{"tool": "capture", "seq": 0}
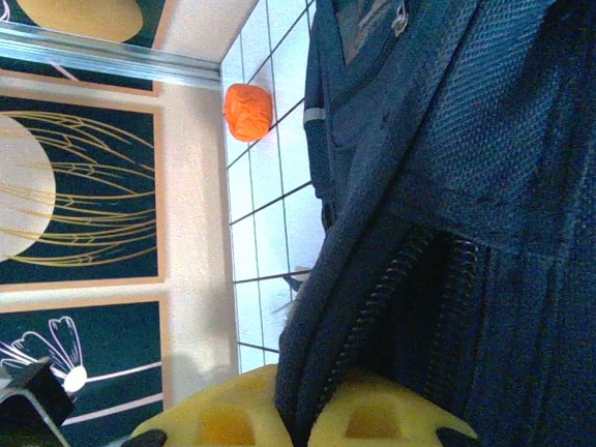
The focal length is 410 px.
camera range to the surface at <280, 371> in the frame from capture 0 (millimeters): 71
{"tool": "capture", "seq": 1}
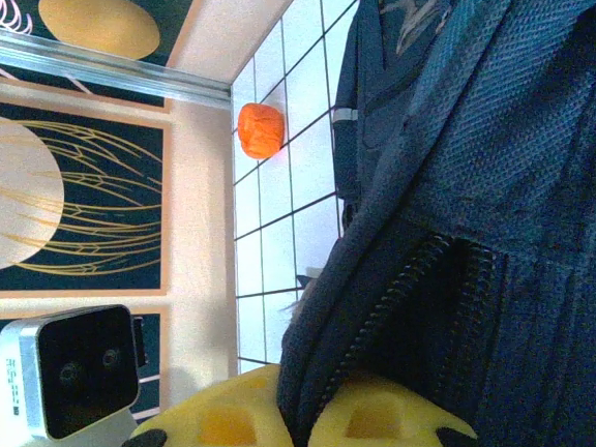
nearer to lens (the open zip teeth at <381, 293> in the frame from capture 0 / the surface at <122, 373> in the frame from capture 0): open zip teeth at <381, 293> in the frame from capture 0
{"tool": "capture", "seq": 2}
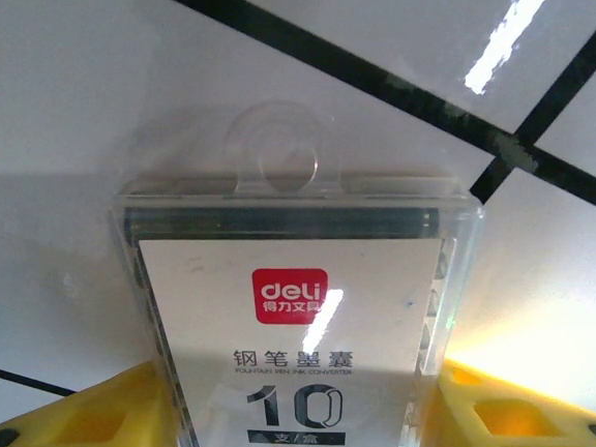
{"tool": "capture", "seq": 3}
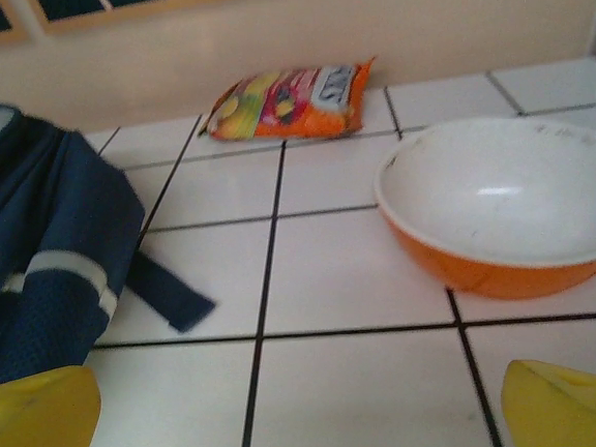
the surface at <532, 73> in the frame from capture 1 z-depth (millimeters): 73
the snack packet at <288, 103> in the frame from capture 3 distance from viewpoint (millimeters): 363
